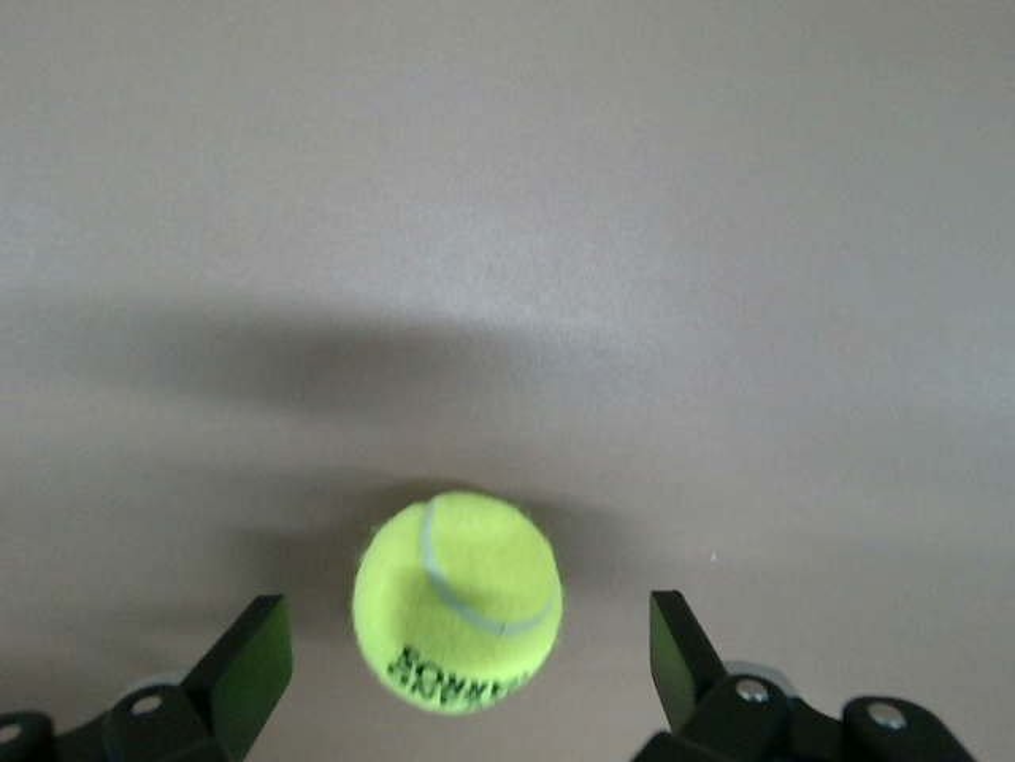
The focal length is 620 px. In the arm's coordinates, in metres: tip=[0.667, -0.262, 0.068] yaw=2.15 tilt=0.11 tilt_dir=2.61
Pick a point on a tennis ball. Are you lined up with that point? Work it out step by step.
Tennis ball: at (455, 594)
Spot straight below the gripper: (468, 584)
Gap right in the picture ≈ -0.004 m
Gap up in the picture ≈ -0.002 m
Picture right, in the arm's axes = (cos(yaw), sin(yaw)) = (cos(2.15), sin(2.15)) = (-0.547, 0.837)
Picture up, in the arm's axes = (-sin(yaw), cos(yaw)) = (-0.837, -0.547)
Move = gap right × picture right + gap up × picture up = -0.004 × (-0.547, 0.837) + (-0.002) × (-0.837, -0.547) = (0.004, -0.002) m
Target = tip + move = (0.667, -0.262) + (0.004, -0.002) = (0.671, -0.264) m
Length of the move = √(0.004² + (-0.002)²) = 0.004 m
Lined up (within 0.02 m)? 0.004 < 0.02, so yes
